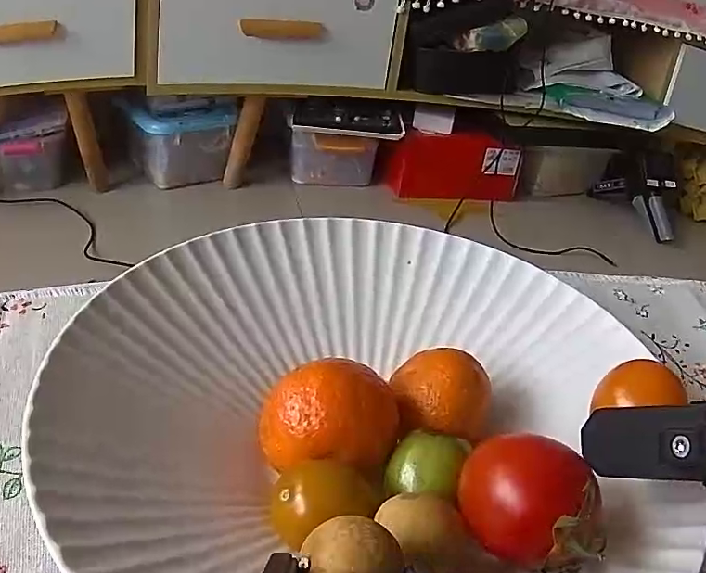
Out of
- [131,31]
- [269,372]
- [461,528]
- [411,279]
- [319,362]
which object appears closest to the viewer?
[461,528]

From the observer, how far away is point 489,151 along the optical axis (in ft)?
3.891

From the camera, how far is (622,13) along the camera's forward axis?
3.557 feet

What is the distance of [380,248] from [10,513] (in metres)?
0.174

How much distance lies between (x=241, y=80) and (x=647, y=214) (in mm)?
788

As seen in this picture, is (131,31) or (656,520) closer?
(656,520)

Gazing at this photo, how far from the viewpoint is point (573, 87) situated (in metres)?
1.141

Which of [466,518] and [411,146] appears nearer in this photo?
[466,518]

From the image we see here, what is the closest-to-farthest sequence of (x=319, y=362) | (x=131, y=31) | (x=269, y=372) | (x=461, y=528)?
(x=461, y=528), (x=319, y=362), (x=269, y=372), (x=131, y=31)

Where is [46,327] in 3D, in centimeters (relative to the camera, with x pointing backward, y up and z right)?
(-27.4, -1.4, -13.0)

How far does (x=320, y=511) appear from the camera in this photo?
0.173m

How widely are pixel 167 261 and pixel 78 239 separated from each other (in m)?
0.791

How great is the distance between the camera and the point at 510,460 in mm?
170

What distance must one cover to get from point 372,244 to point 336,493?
5.10 inches

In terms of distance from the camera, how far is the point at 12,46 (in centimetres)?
89.3

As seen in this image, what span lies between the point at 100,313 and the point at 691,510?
0.197 m

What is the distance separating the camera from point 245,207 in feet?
3.615

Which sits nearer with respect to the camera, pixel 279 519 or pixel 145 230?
pixel 279 519

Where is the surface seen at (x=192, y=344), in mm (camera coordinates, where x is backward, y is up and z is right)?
(-236, -19, -56)

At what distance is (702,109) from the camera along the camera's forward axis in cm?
120.0

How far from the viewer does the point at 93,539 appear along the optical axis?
5.98 inches

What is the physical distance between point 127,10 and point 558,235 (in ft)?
2.589

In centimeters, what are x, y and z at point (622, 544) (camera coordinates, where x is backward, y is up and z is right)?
(-17.5, -7.1, 7.7)
